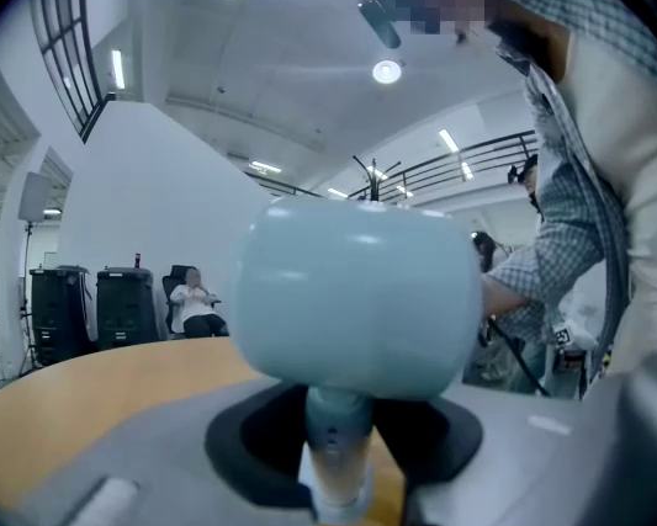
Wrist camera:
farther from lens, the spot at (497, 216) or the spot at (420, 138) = The spot at (420, 138)
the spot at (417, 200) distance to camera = 3.39 metres
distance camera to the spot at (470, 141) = 3.81 metres
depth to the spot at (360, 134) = 4.65 metres
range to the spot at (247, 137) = 4.81 metres
